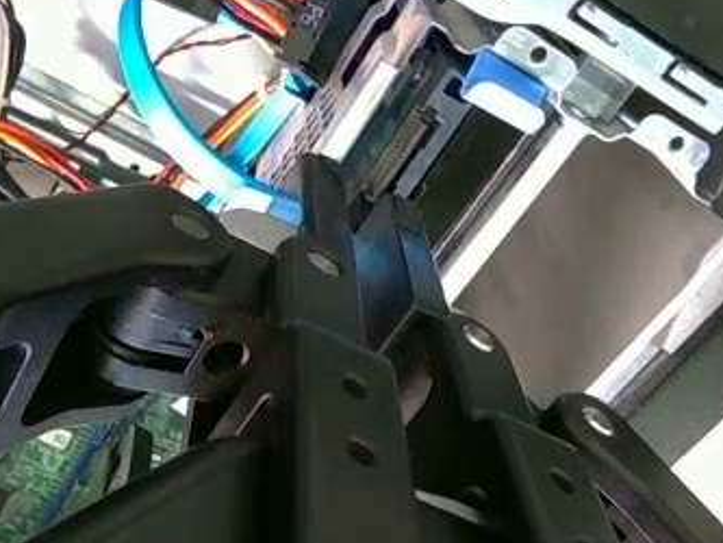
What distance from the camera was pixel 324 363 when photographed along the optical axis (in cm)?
9.4

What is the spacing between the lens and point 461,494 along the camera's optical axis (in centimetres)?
10.5

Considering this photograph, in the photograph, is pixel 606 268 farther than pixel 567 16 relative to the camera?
Yes

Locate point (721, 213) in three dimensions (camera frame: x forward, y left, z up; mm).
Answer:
(178, -72, 11)

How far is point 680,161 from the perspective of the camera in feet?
0.601

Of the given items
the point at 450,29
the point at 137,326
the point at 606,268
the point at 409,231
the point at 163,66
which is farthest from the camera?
the point at 163,66

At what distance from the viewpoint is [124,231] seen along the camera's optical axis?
0.339 feet

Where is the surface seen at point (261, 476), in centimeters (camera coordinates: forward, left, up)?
(8.5, 1.0, -2.0)

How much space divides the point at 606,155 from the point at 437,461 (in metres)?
0.191

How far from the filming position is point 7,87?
10.14 inches

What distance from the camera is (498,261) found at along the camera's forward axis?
323 millimetres

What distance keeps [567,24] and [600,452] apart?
78 millimetres

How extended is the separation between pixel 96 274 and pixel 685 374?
0.463ft

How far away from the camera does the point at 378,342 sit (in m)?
0.134

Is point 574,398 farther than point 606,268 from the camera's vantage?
No

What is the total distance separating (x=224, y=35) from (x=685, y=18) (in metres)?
0.204

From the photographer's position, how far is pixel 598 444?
0.390ft

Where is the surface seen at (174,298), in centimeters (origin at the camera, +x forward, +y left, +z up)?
(10.9, 2.4, -0.3)

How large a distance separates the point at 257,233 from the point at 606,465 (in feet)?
0.197

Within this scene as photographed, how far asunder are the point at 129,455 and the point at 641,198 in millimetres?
221

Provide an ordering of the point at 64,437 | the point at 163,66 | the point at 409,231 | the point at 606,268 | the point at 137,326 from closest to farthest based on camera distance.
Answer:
the point at 137,326 < the point at 409,231 < the point at 606,268 < the point at 163,66 < the point at 64,437

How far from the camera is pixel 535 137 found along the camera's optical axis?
0.186m

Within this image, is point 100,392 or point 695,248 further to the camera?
point 695,248
